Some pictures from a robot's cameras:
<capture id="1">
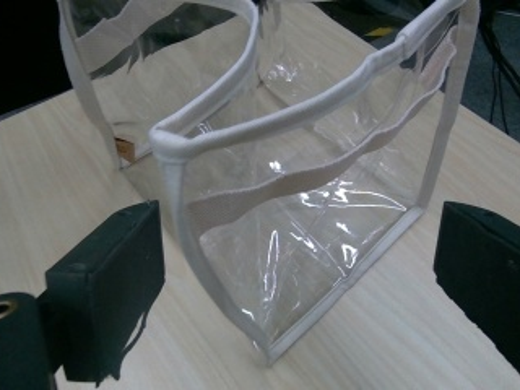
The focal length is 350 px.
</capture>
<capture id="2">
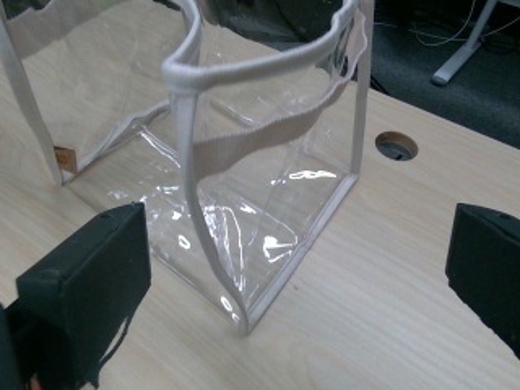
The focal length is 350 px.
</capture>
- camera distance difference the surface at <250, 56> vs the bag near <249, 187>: 6.2 in
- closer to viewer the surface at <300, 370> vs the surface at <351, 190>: the surface at <300, 370>
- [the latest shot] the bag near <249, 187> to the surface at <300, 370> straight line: 7.0 in
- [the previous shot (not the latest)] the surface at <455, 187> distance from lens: 13.6 in
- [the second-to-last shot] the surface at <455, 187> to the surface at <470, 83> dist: 49.2 in
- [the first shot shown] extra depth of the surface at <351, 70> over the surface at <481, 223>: 14.4 in
